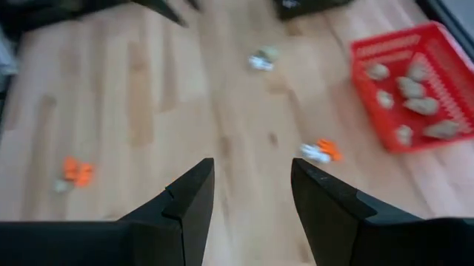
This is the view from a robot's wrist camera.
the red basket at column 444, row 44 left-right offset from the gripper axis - right 24 centimeters
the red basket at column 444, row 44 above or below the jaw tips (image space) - above
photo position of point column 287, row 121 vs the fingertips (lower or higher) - higher
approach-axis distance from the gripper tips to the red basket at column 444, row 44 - 21 centimeters
